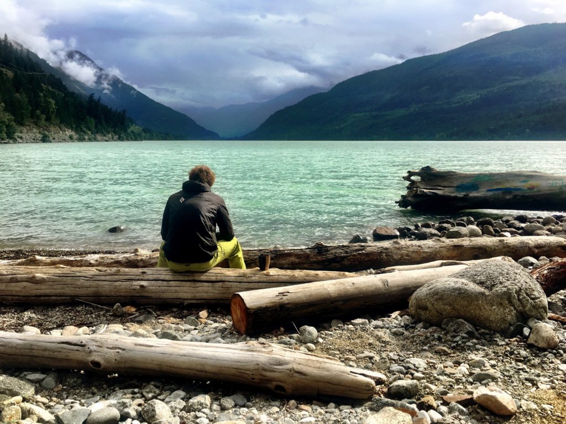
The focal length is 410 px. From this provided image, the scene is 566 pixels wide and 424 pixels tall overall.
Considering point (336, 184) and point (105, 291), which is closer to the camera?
point (105, 291)

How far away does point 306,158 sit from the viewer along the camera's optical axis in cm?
7344

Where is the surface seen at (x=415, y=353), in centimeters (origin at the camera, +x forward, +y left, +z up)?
(487, -157, -166)

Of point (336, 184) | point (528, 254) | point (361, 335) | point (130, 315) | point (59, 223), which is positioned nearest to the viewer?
point (361, 335)

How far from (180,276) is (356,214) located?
40.6 ft

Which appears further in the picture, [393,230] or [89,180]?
[89,180]

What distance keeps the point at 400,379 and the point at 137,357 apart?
2.71 meters

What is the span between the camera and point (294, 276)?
6.56 metres

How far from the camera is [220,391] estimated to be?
4.13 meters

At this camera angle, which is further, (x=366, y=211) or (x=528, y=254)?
(x=366, y=211)

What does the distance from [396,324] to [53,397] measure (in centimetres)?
416

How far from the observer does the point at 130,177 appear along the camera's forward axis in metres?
36.2

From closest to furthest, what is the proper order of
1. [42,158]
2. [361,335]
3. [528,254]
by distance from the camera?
[361,335] → [528,254] → [42,158]

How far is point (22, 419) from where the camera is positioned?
11.4 feet

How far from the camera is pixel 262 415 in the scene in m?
3.69

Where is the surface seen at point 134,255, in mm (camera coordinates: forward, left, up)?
(8805, 3174, -936)

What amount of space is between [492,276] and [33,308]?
23.1 feet

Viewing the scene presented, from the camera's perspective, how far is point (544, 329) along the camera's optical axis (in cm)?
482

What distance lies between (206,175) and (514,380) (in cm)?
525

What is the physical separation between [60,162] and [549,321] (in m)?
58.0

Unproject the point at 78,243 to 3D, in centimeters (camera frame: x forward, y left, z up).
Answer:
(1345, 667, -102)

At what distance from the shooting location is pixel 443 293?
5492 mm

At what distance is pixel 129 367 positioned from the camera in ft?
13.9
